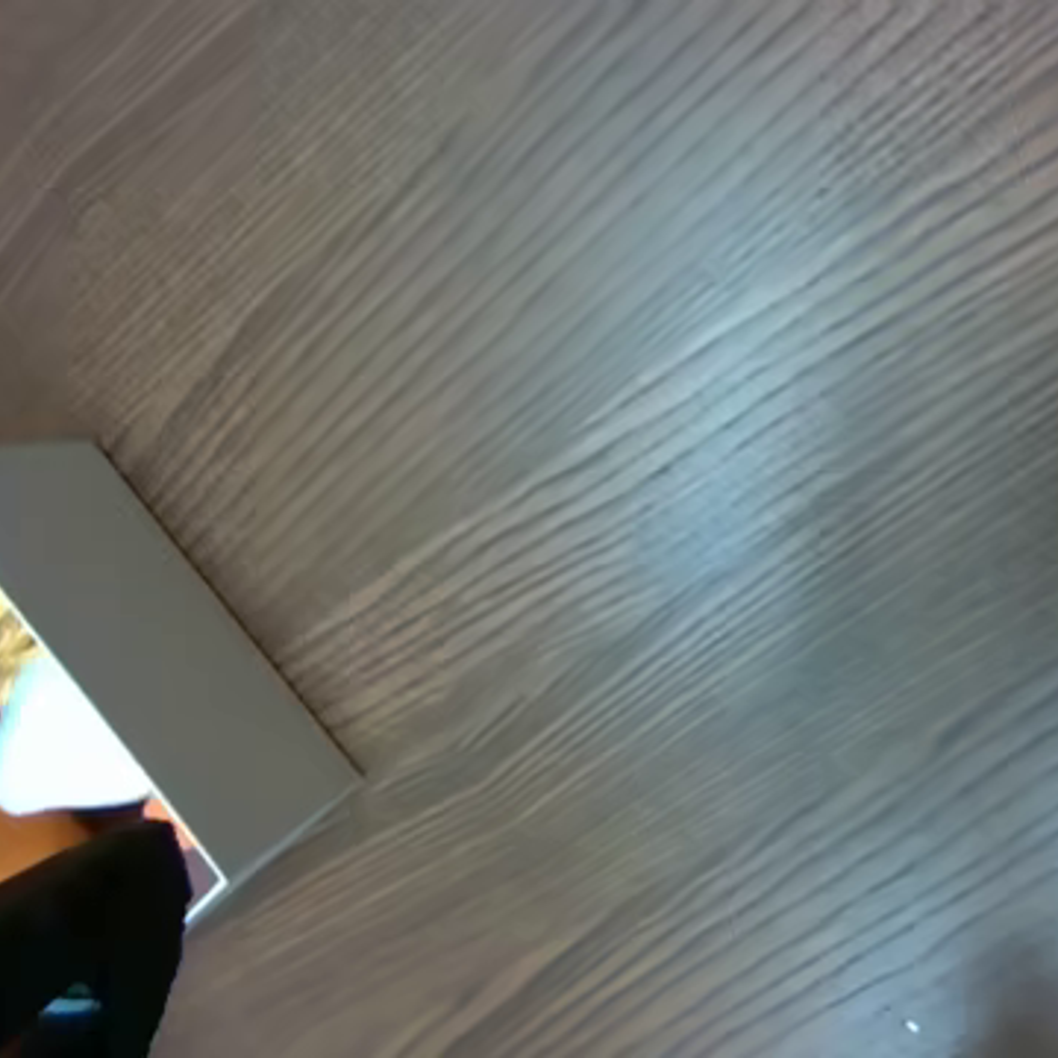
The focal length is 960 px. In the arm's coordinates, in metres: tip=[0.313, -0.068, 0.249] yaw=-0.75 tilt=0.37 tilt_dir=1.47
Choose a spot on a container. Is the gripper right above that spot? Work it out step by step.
Container: at (136, 630)
Spot straight below the gripper: (791, 527)
Offset right in the image ≈ -0.245 m
Offset up in the image ≈ -0.044 m
Image right, in the arm's axes = (cos(yaw), sin(yaw)) = (cos(-0.75), sin(-0.75)) = (0.732, -0.682)
Image up, in the arm's axes = (-sin(yaw), cos(yaw)) = (0.682, 0.732)
Move = offset right × image right + offset up × image up = -0.245 × (0.732, -0.682) + (-0.044) × (0.682, 0.732) = (-0.209, 0.135) m
New position = tip + move = (0.313, -0.068) + (-0.209, 0.135) = (0.104, 0.067) m
Length of the move = √((-0.209)² + 0.135²) = 0.249 m
Lined up (within 0.02 m)? 0.249 ≥ 0.02, so no
